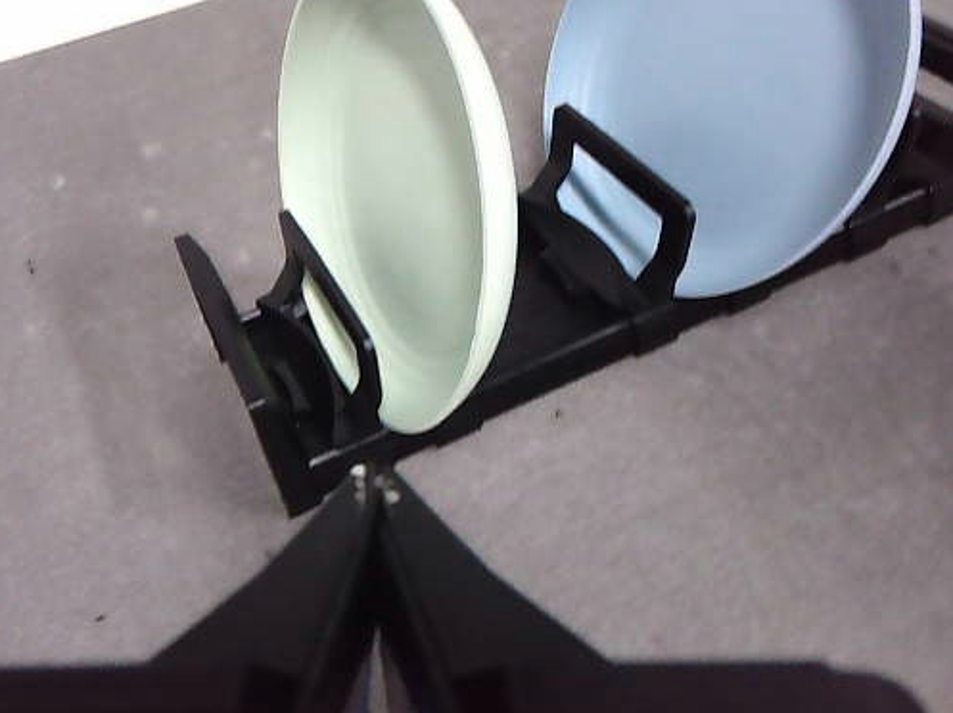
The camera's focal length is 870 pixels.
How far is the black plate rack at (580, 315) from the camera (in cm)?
44.9
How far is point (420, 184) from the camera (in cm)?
37.2
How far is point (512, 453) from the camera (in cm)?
39.7
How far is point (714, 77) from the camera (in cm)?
42.7
